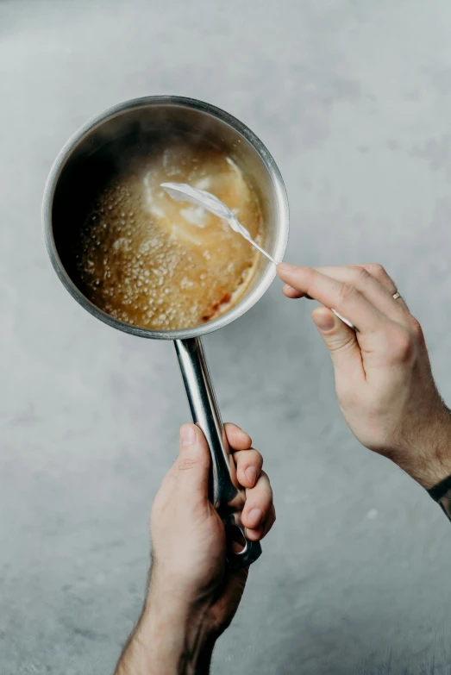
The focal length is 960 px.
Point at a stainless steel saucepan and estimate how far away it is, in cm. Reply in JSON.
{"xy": [187, 344], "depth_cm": 66.0}
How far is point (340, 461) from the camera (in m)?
0.851
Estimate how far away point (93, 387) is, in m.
0.802
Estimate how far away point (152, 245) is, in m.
0.657
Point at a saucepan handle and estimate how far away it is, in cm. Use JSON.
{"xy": [218, 450], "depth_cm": 66.9}
